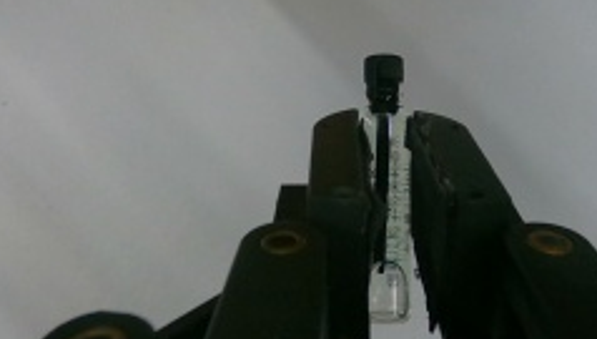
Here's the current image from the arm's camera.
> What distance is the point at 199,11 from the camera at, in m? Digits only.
0.213
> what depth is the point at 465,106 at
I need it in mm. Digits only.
216
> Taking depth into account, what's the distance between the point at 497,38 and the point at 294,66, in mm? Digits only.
84
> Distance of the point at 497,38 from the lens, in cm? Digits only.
21.5
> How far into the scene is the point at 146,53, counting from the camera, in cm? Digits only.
21.3
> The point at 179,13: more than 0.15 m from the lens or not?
yes
